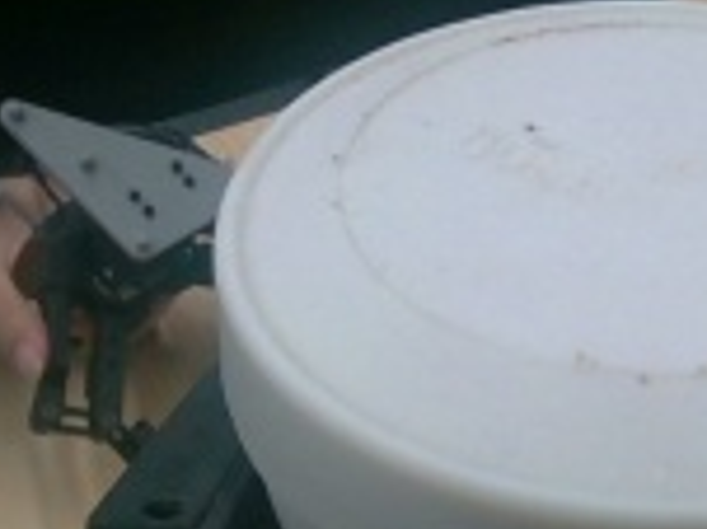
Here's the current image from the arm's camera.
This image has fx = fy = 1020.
Prompt: How far away from the viewer does the white lid at (657, 283) sit?
[A] 0.03 m
[B] 0.06 m
[C] 0.11 m
[D] 0.02 m
Response: [B]

Prompt: Identify the one closer to the camera: pixel (611, 255) or pixel (91, 180).
[A] pixel (91, 180)
[B] pixel (611, 255)
Response: [B]

Prompt: I want to know how far pixel (611, 255) is from pixel (344, 166). Round it.
Response: 0.02 m.

Prompt: Which one's further back, pixel (526, 222) or pixel (100, 142)?
[A] pixel (526, 222)
[B] pixel (100, 142)
Response: [B]

Prompt: Along the viewing direction, how far away is pixel (344, 166)?
[A] 0.07 m
[B] 0.12 m
Response: [A]

Prompt: distance camera pixel (372, 255)
[A] 0.13 m
[B] 0.06 m
[C] 0.28 m
[D] 0.57 m
Response: [B]

Prompt: How far from the camera would you say pixel (11, 217) is?
[A] 0.27 m
[B] 0.45 m
Response: [B]

